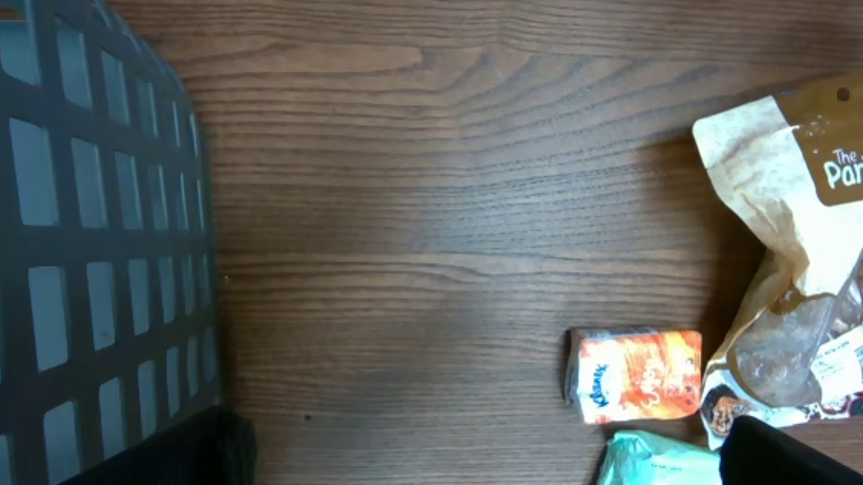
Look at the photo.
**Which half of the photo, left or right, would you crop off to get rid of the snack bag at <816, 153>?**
right

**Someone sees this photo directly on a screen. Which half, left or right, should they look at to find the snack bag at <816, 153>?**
right

